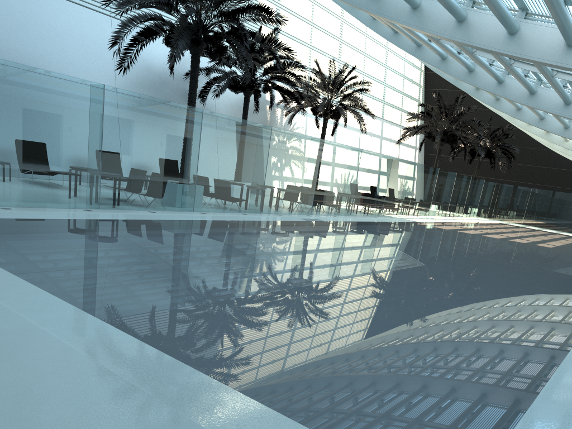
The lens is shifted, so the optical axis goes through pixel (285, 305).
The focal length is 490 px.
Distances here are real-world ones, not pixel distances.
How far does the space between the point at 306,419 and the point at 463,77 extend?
14.3 metres

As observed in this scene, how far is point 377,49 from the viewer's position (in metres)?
32.8

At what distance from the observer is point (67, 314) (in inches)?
177

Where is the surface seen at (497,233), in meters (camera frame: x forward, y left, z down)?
(23.51, -10.21, -3.44)

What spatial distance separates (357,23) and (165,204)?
81.4 feet

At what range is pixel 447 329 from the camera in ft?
19.5

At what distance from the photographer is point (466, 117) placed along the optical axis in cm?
3789

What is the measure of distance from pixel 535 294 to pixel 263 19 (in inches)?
366

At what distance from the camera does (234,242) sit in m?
9.75

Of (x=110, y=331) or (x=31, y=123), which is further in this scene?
(x=31, y=123)

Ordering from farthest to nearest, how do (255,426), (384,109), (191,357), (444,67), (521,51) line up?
(384,109), (444,67), (521,51), (191,357), (255,426)

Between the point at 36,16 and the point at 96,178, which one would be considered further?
the point at 36,16

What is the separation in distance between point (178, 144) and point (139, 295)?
26.2 ft

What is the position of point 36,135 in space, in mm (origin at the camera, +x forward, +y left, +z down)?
(9567, 4910, -3333)

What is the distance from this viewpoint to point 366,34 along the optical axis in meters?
31.6

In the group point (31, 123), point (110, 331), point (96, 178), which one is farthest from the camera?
point (96, 178)

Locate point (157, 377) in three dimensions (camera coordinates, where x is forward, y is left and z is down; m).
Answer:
(3.53, 0.93, 0.52)

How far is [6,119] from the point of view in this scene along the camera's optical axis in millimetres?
9076

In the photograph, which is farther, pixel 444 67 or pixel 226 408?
pixel 444 67

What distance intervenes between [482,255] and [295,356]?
11.2 metres

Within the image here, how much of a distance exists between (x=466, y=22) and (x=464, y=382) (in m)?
7.14

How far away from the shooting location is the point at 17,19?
14812 mm

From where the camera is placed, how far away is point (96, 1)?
1681 cm
